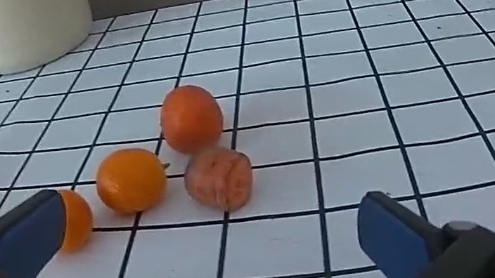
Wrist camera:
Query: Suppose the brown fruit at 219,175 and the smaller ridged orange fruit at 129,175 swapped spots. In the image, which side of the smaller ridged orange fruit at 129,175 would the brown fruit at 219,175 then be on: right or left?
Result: left
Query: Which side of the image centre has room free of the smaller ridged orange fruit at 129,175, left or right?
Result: right
